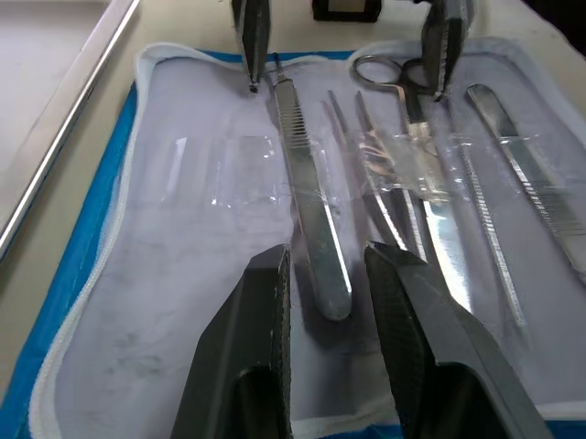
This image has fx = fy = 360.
sensor-to-scalpel handle at column 309, row 204 distance: 119 millimetres
point column 527, row 162 camera distance: 128 millimetres
distance from camera to point column 124, row 325: 90 millimetres
farther one between point column 553, row 401 and point column 360, row 225: point column 360, row 225
depth reading for point column 567, row 367: 86 millimetres
